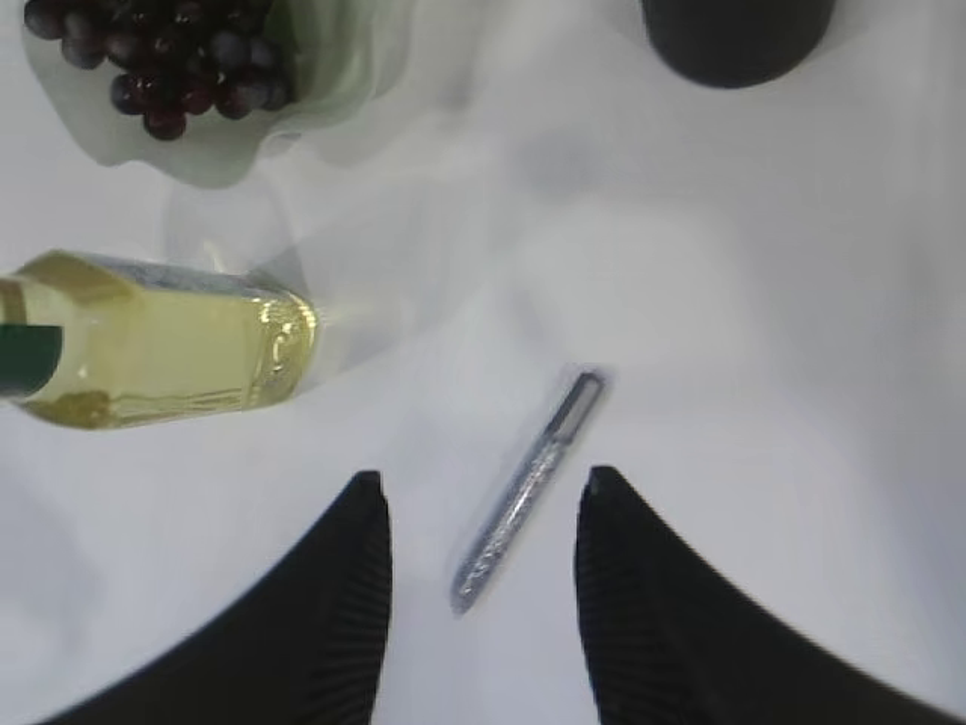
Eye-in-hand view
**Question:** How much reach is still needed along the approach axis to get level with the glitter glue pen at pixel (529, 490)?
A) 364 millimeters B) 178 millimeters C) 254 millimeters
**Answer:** B)

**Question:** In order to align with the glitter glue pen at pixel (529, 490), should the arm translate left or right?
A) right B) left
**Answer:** A)

